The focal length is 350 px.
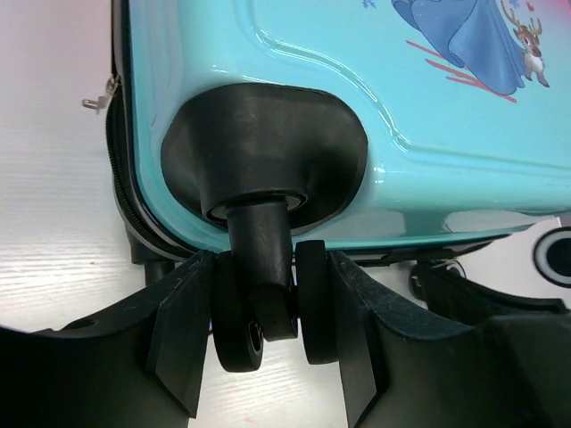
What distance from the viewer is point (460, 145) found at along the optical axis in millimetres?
185

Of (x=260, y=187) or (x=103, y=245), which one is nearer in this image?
(x=260, y=187)

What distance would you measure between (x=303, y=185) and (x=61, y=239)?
26.9 cm

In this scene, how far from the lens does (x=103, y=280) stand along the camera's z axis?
0.311 m

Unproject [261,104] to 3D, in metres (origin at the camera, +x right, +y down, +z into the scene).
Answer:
(-0.009, -0.040, 0.123)

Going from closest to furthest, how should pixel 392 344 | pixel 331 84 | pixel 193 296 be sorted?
1. pixel 392 344
2. pixel 193 296
3. pixel 331 84

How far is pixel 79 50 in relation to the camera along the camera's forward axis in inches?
13.33

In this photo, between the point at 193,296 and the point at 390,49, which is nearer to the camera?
the point at 193,296

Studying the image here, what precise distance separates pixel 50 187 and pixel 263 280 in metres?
0.277

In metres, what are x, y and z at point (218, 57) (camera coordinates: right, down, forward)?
(-0.024, -0.056, 0.120)

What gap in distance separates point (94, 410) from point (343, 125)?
12.1 cm

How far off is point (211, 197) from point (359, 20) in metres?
0.114

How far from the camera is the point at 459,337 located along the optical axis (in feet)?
0.139

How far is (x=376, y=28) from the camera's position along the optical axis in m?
0.171

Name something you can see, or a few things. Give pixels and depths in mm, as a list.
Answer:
- twin caster wheel (314, 299): 130 mm
- teal shell (357, 53): 158 mm

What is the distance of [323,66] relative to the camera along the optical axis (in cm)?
14.3

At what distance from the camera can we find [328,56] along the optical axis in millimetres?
147

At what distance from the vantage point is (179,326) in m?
0.099
